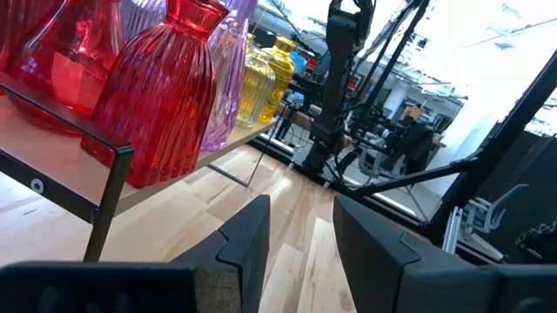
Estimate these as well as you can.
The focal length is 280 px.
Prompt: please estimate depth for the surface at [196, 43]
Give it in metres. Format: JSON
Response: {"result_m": 0.161}

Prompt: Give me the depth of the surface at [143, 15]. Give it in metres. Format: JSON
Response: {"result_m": 0.247}

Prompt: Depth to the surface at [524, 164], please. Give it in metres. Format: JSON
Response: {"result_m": 3.315}

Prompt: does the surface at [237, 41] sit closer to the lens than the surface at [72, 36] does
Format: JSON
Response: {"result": false}

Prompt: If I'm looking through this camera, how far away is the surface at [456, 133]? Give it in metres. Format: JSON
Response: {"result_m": 4.137}

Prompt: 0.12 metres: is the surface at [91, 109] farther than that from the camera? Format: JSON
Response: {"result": true}

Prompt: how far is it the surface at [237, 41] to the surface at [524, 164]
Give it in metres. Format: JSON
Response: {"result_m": 4.260}

